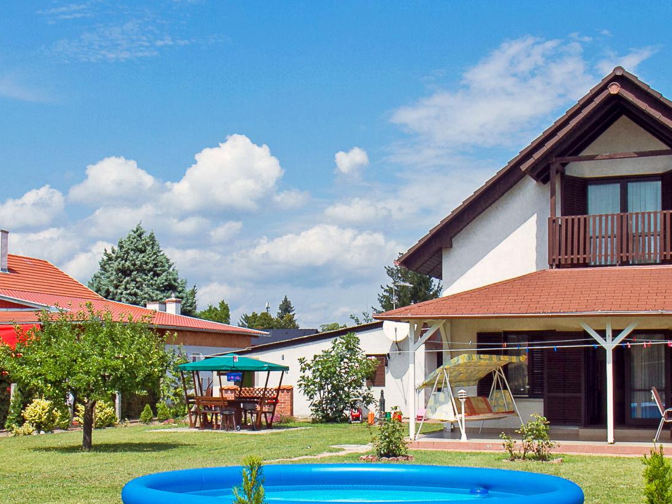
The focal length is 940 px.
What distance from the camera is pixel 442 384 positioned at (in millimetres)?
22270

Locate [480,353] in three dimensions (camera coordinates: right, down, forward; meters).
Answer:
(3.49, 2.45, 22.48)

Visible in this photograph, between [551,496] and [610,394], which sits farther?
[610,394]

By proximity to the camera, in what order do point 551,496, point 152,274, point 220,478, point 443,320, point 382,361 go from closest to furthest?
1. point 551,496
2. point 220,478
3. point 443,320
4. point 382,361
5. point 152,274

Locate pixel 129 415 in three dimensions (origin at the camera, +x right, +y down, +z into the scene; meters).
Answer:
(-7.03, 5.58, 31.64)

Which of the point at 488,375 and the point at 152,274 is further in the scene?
the point at 152,274

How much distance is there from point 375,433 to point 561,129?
367 inches

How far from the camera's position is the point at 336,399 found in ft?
97.2

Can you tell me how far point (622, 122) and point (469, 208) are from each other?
13.6 ft

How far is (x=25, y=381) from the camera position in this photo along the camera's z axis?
19.8 m

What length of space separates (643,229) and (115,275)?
1819 inches

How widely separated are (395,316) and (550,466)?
5.74m

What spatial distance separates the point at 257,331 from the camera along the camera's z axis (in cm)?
4334

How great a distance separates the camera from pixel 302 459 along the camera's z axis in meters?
16.4

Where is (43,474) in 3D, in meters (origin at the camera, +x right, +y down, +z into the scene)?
(-4.91, 3.74, 15.57)

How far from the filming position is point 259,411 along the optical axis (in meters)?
26.9

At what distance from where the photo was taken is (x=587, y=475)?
14.3 m

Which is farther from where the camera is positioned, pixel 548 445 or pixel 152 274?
pixel 152 274

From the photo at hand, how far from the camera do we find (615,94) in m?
21.5

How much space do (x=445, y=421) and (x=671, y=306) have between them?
639cm

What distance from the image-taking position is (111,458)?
18.1 meters

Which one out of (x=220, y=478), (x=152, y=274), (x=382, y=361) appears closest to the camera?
(x=220, y=478)

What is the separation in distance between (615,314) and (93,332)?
35.5 feet
